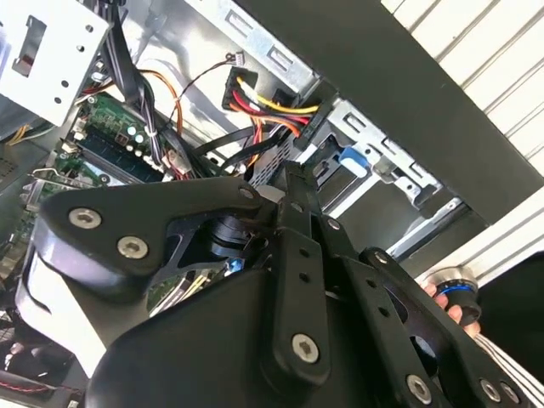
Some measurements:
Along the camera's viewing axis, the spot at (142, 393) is 0.050 m out.
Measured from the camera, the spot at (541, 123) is 0.341 m away.
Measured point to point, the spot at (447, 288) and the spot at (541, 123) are 0.219 m apart.
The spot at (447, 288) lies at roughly 0.435 m from the camera.
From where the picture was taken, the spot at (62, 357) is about 0.344 m away.
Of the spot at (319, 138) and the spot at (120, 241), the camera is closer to the spot at (120, 241).
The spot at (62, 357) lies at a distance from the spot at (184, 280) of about 0.151 m.
